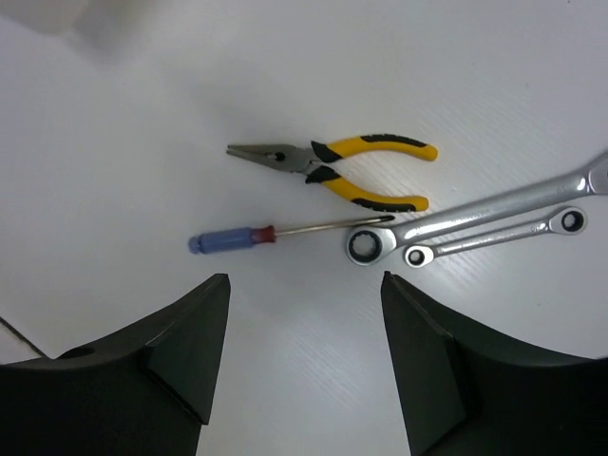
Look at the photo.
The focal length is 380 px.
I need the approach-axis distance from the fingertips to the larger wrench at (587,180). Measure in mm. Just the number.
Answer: 125
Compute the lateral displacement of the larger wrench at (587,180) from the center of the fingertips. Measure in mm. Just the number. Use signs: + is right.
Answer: 209
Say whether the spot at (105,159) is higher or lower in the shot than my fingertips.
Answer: higher
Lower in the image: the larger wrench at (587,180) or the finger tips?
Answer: the finger tips
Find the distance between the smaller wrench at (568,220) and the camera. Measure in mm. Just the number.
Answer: 283
